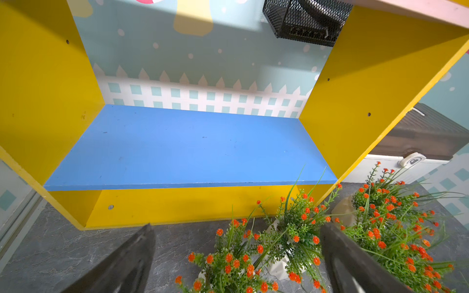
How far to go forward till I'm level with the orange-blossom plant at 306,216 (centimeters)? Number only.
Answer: 11.3
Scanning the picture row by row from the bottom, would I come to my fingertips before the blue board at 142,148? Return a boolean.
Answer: true
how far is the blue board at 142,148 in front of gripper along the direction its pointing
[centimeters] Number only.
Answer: 20.2
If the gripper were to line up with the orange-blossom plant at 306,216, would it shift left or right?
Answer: right
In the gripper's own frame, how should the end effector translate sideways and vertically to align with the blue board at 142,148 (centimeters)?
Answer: left by 17.3, then down by 5.7
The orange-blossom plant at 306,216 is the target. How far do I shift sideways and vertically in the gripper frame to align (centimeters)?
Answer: right by 10.7, then down by 11.9
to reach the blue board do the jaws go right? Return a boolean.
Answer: false
